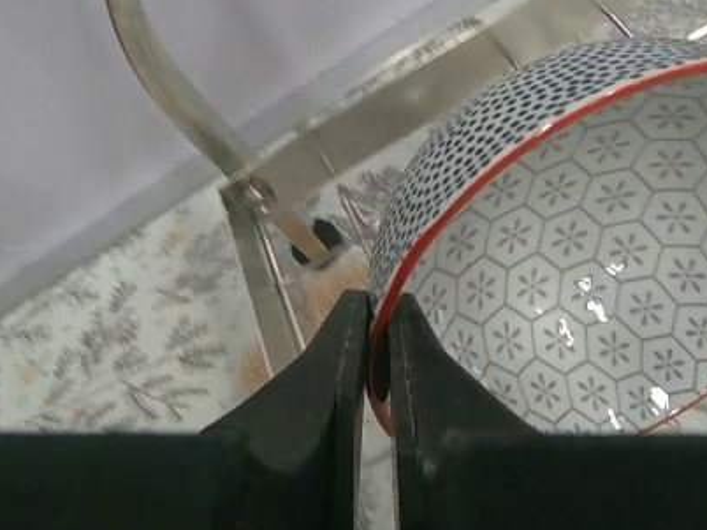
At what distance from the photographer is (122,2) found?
0.609 feet

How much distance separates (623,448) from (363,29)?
1.182 ft

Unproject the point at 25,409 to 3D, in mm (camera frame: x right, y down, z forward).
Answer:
(-160, 70, 346)

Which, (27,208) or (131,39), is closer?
(131,39)

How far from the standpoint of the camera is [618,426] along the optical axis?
0.18 meters

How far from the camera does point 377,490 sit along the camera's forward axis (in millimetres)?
259

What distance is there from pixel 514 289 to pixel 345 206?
0.505 ft

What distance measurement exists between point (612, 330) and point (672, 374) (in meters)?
0.02

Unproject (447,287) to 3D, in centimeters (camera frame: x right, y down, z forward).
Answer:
(2.4, 0.6, 17.0)

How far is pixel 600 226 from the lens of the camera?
0.579 feet

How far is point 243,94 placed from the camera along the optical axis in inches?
14.59

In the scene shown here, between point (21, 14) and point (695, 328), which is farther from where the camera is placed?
point (21, 14)

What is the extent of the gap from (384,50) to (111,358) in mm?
213

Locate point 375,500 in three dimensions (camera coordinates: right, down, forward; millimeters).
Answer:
(8, 87, 257)

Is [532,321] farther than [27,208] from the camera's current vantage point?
No

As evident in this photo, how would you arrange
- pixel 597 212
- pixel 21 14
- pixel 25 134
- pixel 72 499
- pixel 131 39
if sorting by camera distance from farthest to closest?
pixel 25 134 → pixel 21 14 → pixel 131 39 → pixel 597 212 → pixel 72 499

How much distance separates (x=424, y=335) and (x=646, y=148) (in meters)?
0.09

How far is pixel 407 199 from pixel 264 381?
0.19 m

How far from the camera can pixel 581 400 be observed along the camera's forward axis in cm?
18.2

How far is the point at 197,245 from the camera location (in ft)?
1.14

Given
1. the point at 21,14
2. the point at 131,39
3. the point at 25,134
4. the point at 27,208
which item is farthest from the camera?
the point at 27,208

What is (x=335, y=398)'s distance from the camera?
89 millimetres

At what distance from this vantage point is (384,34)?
0.37 meters
